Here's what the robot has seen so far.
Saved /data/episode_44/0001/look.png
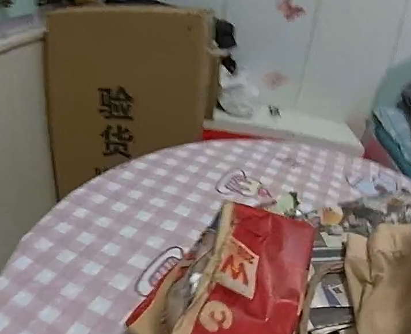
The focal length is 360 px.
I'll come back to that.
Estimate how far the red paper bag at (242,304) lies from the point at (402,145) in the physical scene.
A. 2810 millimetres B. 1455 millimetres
B. 1455 millimetres
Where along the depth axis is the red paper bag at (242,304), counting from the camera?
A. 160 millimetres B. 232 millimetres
A. 160 millimetres
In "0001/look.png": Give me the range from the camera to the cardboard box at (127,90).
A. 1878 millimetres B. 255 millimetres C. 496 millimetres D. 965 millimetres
D. 965 millimetres
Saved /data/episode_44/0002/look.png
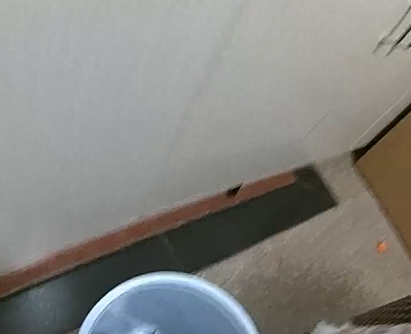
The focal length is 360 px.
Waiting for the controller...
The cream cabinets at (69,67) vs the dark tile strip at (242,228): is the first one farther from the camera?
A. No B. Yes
A. No
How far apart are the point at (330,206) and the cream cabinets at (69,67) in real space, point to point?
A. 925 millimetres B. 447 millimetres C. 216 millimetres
A. 925 millimetres
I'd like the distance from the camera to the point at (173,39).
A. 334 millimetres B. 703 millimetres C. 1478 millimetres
A. 334 millimetres
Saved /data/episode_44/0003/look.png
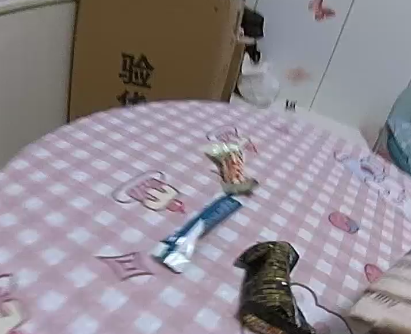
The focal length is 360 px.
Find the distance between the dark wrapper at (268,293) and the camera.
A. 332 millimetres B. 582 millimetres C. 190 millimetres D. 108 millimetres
C. 190 millimetres
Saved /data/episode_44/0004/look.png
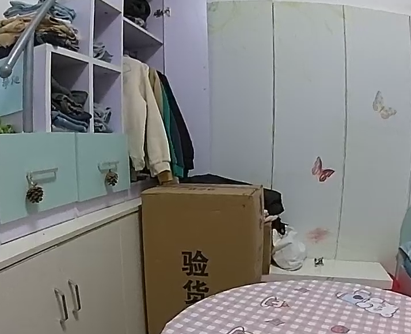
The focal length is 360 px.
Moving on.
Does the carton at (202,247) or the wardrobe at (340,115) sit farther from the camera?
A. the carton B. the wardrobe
B. the wardrobe
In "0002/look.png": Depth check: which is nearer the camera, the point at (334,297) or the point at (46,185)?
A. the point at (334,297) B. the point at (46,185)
B. the point at (46,185)
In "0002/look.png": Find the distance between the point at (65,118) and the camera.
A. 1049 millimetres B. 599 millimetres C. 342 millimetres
C. 342 millimetres
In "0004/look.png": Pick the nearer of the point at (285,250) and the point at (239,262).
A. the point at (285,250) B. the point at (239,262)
B. the point at (239,262)
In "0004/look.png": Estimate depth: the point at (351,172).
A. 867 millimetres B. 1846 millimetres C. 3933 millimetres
B. 1846 millimetres
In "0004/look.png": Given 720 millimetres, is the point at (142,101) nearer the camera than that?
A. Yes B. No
B. No
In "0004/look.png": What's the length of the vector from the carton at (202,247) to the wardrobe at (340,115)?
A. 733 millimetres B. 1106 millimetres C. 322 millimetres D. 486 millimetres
B. 1106 millimetres
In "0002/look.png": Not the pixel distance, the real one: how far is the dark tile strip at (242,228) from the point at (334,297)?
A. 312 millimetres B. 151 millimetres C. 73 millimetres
A. 312 millimetres
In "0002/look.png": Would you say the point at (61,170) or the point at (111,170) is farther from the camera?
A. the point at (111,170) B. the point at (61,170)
A. the point at (111,170)
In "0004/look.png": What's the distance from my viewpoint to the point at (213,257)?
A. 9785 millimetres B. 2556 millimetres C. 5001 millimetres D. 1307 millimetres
D. 1307 millimetres
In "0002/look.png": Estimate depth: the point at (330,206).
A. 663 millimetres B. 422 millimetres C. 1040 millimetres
C. 1040 millimetres
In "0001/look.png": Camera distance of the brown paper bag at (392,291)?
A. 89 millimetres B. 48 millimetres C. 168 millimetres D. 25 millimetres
C. 168 millimetres
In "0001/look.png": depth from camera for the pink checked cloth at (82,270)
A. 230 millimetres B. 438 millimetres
A. 230 millimetres
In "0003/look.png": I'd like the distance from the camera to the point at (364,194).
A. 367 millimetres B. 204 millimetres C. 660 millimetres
A. 367 millimetres
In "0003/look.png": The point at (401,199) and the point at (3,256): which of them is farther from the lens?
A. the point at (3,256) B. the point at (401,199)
B. the point at (401,199)
